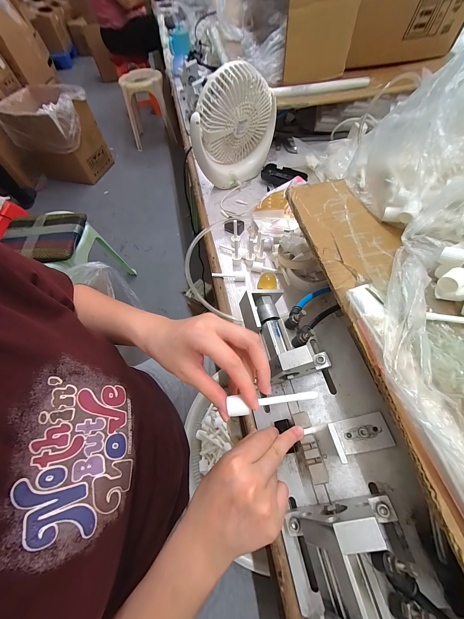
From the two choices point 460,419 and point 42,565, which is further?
point 460,419

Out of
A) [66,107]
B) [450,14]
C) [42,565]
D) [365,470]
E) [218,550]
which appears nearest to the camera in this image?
[42,565]

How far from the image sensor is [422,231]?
0.909 ft

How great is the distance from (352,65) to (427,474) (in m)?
0.89

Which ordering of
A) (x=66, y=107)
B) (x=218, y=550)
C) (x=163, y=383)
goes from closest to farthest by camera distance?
(x=218, y=550)
(x=163, y=383)
(x=66, y=107)

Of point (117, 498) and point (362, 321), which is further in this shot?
point (362, 321)

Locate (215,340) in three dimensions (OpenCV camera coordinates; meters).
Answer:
(-0.014, 0.027, 0.207)

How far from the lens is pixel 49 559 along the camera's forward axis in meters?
0.15

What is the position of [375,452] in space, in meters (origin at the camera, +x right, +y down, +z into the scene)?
(0.160, 0.160, 0.264)

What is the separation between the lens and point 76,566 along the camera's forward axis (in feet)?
0.53

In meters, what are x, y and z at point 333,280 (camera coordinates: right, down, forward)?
(0.122, -0.034, 0.281)

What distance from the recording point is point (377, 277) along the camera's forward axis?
280mm

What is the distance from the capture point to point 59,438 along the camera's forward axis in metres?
0.19

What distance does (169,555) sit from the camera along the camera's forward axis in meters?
0.20

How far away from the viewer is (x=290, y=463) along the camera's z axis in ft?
0.95

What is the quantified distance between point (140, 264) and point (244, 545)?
1492 millimetres

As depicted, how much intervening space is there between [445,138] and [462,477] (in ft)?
1.04

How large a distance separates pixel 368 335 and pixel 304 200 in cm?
23.1

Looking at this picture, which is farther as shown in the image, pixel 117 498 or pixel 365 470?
pixel 365 470

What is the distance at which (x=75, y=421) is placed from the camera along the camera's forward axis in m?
0.20

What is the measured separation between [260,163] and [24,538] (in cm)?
71.4

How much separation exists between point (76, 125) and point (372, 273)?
2146 millimetres

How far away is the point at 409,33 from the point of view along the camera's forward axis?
0.57 m
